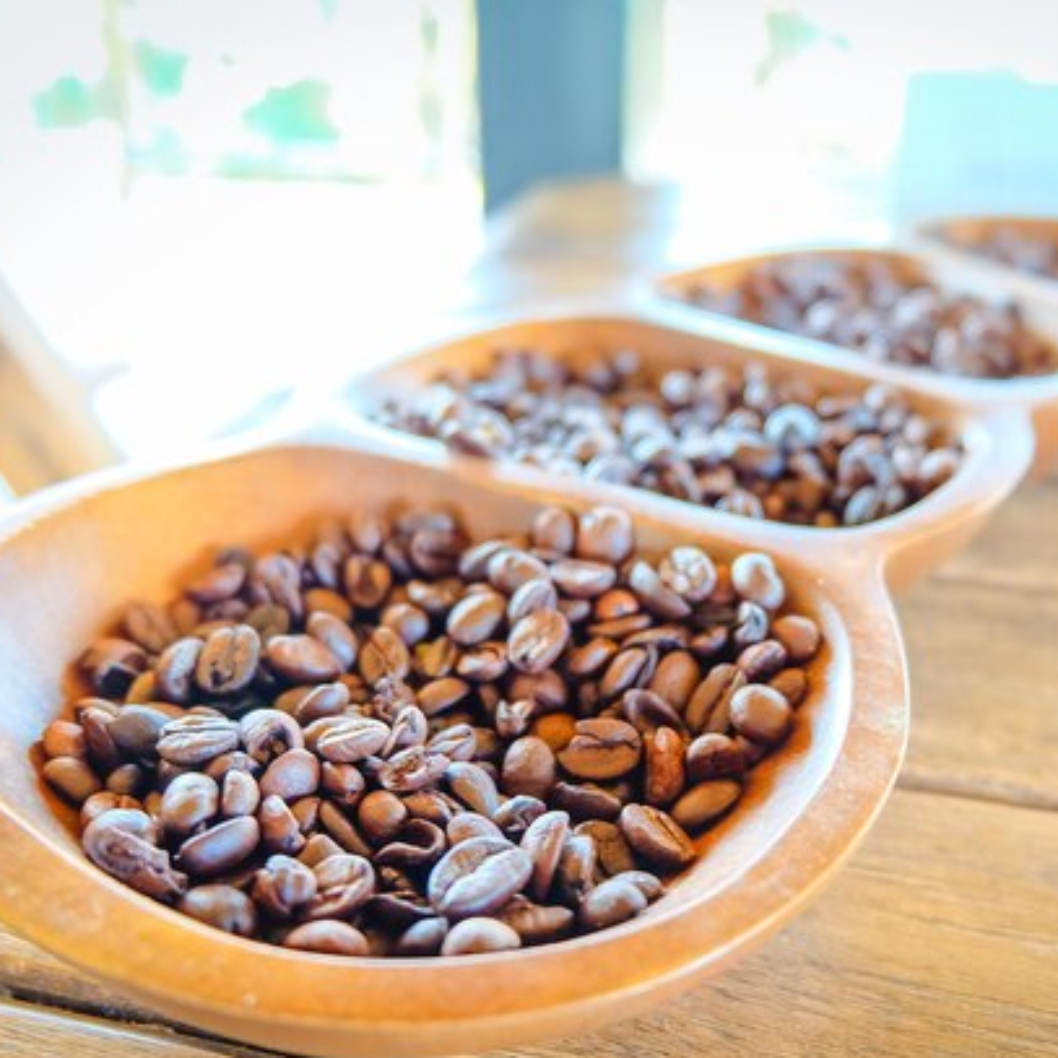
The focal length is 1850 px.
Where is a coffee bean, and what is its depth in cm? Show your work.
Pixel: (133, 853)
Opposite edges: (94, 820), (178, 895)
Span in the image = √((178 − 94)² + (895 − 820)²) = 113 px
Real span ≈ 1.1 cm
Depth = focal length × real span ÷ span in the image = 1850 × 1.1 ÷ 113 = 18.0 cm
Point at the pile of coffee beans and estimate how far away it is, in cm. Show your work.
Pixel: (430, 734)
Opposite edges: (48, 781), (804, 679)
Span in the image = √((804 − 48)² + (781 − 679)²) = 763 px
Real span ≈ 9.0 cm
Depth = focal length × real span ÷ span in the image = 1850 × 9.0 ÷ 763 = 21.8 cm
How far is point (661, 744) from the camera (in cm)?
21.7
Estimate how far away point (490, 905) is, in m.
0.188
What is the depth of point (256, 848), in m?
0.199
